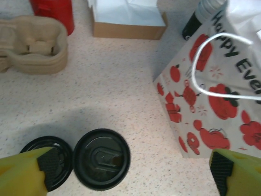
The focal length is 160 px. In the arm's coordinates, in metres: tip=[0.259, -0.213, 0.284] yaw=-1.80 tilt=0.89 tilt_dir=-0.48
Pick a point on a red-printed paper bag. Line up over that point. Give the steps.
Red-printed paper bag: pixel (212, 94)
Where the gripper would land: (102, 158)
Offset right in the picture ≈ 0.115 m
Offset up in the picture ≈ 0.073 m
Picture right, in the arm's axes = (cos(yaw), sin(yaw)) = (cos(-1.80), sin(-1.80)) = (-0.227, -0.974)
Picture up, in the arm's axes = (-sin(yaw), cos(yaw)) = (0.974, -0.227)
Move = offset right × picture right + offset up × picture up = 0.115 × (-0.227, -0.974) + 0.073 × (0.974, -0.227) = (0.045, -0.129) m
New position = tip + move = (0.259, -0.213) + (0.045, -0.129) = (0.304, -0.342) m
Distance to move = √(0.045² + (-0.129)²) = 0.137 m
Lined up to begin with (within 0.02 m)? 0.137 ≥ 0.02, so no
